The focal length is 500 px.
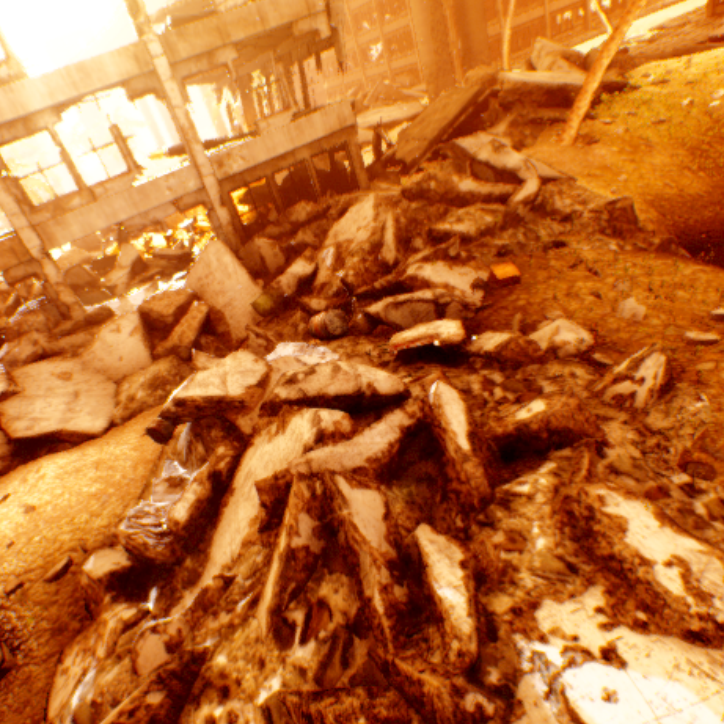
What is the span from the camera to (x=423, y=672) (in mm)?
3563

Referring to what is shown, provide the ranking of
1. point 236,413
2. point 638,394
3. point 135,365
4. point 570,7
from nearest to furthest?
point 638,394
point 236,413
point 135,365
point 570,7

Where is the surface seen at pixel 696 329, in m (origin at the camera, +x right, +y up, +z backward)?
(4.64, 0.44, -7.47)

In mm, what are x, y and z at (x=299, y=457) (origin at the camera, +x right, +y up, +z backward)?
(-716, -1072, -5505)

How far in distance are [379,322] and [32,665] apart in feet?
25.8

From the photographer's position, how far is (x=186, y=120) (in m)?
13.6

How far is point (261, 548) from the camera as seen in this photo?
5.50m

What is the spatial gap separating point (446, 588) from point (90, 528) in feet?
22.7

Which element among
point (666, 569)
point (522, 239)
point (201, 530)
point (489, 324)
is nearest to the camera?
point (666, 569)

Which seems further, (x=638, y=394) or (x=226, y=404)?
(x=226, y=404)

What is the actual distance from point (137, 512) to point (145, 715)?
3.39 meters

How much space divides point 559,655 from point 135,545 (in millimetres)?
5195

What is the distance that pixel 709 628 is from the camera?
3760 millimetres

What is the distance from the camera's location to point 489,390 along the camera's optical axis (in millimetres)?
7195

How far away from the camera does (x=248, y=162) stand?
48.7ft

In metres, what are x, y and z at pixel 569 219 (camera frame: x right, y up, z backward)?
(4.90, 3.39, -12.64)

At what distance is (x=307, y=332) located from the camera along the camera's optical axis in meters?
11.3

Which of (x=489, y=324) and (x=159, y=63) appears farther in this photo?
(x=159, y=63)

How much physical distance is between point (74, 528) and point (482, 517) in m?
7.15

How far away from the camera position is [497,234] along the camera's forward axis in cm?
1129

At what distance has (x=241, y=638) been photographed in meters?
4.49

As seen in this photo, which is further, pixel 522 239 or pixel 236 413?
pixel 522 239

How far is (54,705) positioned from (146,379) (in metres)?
7.03
